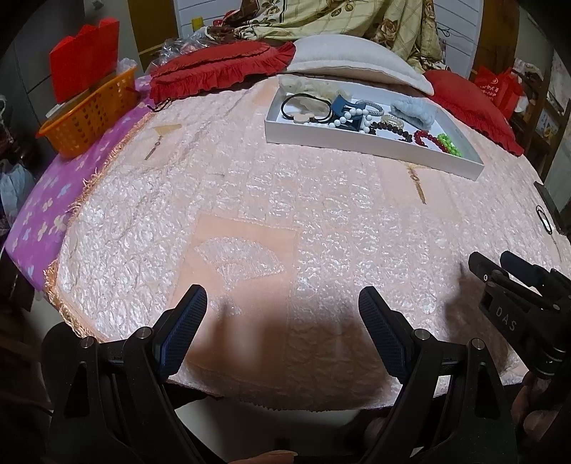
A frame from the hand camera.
Query: The spot at pixel (233,280) closer than the spot at pixel (254,64)? Answer in JSON.
Result: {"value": true}
Query: I need to know which of the spot at pixel (385,98) and the spot at pixel (199,210) is farther from the camera. Answer in JSON.
Result: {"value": "spot at pixel (385,98)"}
Query: What's the distance between the spot at pixel (254,64) and the spot at pixel (199,210), in mm? A rough figure will do. Answer in JSON.
Result: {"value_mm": 372}
Query: How far does the camera sit from the spot at pixel (281,395), in mm? A rough figure will do. Answer in JSON.
Result: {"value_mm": 120}
